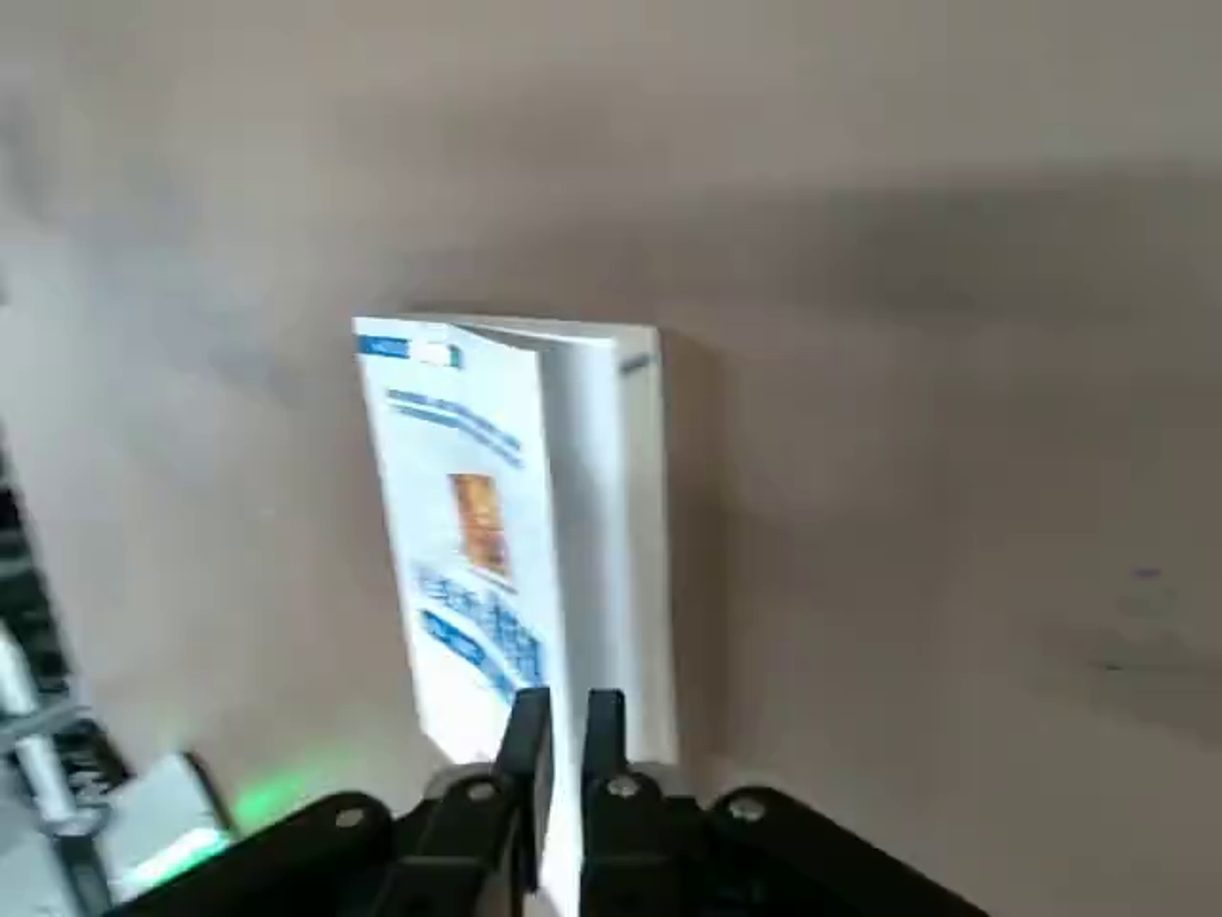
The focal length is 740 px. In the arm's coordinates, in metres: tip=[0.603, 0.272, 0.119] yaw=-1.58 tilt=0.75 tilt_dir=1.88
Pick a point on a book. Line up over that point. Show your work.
Book: at (506, 518)
Spot straight below the gripper: (830, 540)
Error right in the picture ≈ -0.113 m
Error up in the picture ≈ -0.011 m, ignoring height (the point only appears above the landing spot because of the viewpoint)
Picture right, in the arm's axes = (cos(yaw), sin(yaw)) = (cos(-1.58), sin(-1.58)) = (-0.009, -1.000)
Picture up, in the arm's axes = (-sin(yaw), cos(yaw)) = (1.000, -0.009)
Move = error right * picture right + error up * picture up = -0.113 * (-0.009, -1.000) + (-0.011) * (1.000, -0.009) = (-0.010, 0.113) m
Target = tip + move = (0.603, 0.272) + (-0.010, 0.113) = (0.593, 0.385) m
Distance to move = sqrt((-0.010)^2 + 0.113^2) = 0.113 m
Already lined up (within 0.02 m)? 0.113 >= 0.02, so no
